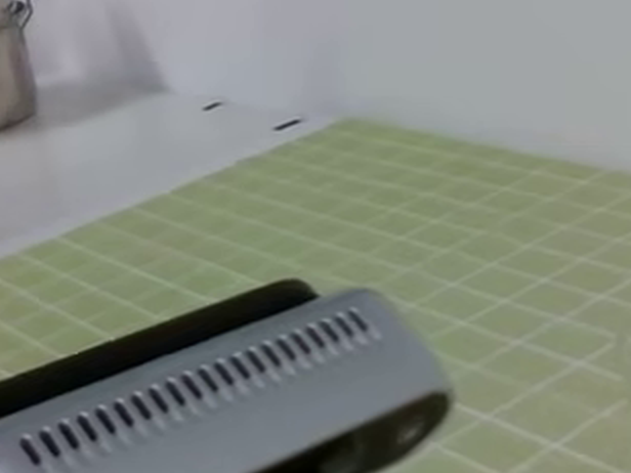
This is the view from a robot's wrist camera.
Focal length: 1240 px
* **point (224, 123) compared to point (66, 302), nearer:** point (66, 302)
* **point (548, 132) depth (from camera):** 108.1 cm
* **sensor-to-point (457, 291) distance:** 85.4 cm
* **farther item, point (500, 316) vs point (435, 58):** point (435, 58)
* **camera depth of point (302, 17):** 128.0 cm
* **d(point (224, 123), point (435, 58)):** 26.6 cm
